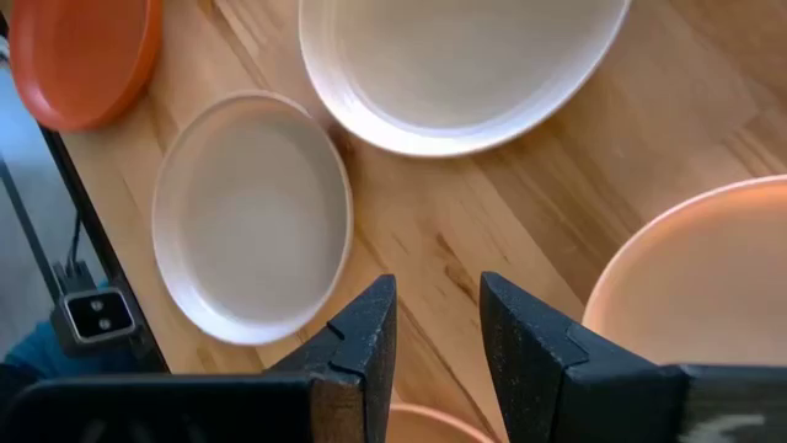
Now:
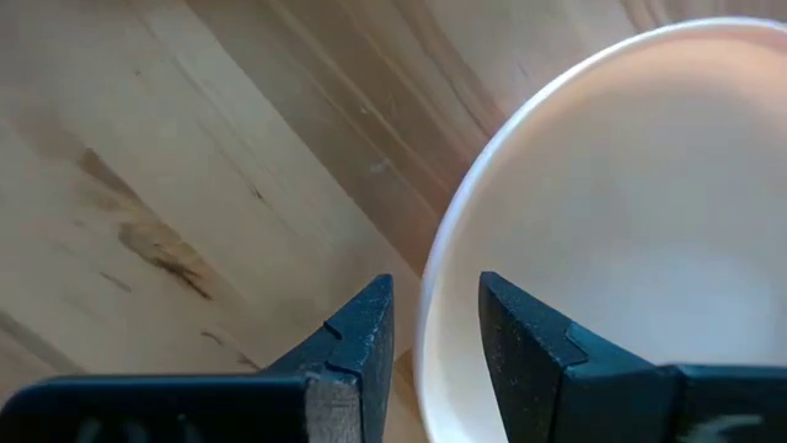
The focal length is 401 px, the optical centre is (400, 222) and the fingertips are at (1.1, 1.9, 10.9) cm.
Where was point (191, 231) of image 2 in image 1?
[474, 273]
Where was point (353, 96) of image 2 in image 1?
[556, 214]
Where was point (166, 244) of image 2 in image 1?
[463, 277]
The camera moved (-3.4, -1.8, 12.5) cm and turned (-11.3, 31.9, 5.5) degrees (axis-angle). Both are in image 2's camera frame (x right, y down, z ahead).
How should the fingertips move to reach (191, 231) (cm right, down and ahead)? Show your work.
Match in image 1: (474, 273)
Lens distortion: small
Corrected for the turn = (474, 273) rotated by (11.3, -31.9, -5.5) degrees = (243, 196)
Shift in x = 243 - 191 = 52 px
Pixels from centre = 243 - 400 = -157 px
Depth = (focal length * move right - pixels from centre * move ahead) / shift = (401 * (-3.4) - (-157) * 12.5) / 52 = (-1363.4 - (-1962.5)) / 52 = 599.1 / 52 = 11.5 cm
Right of the camera = (x - centre x) * depth / focal length = (191 - 400) * 11.5 / 401 = -6.0 cm
Down from the camera = (y - centre y) * depth / focal length = (231 - 222) * 11.5 / 401 = 0.3 cm
From the fingertips = (right, down, depth) - fingertips = (-6.0, 0.3, 11.5) - (1.1, 1.9, 10.9) = (-7.1, -1.6, 0.6) cm
Would closing now pinch that exact spot? no
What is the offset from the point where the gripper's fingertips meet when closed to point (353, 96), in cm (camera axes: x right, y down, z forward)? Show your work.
Match in image 1: (556, 214)
Lens distortion: small, but the point shifts too little to triangulate reliably
Depth by eye ~ 11.6 cm
Right of the camera = (x - centre x) * depth / focal length = (353 - 400) * 11.6 / 401 = -1.4 cm
Down from the camera = (y - centre y) * depth / focal length = (96 - 222) * 11.6 / 401 = -3.6 cm
From the fingertips = (right, down, depth) - fingertips = (-1.4, -3.6, 11.6) - (1.1, 1.9, 10.9) = (-2.5, -5.5, 0.7) cm
Would closing now pinch that exact spot? no
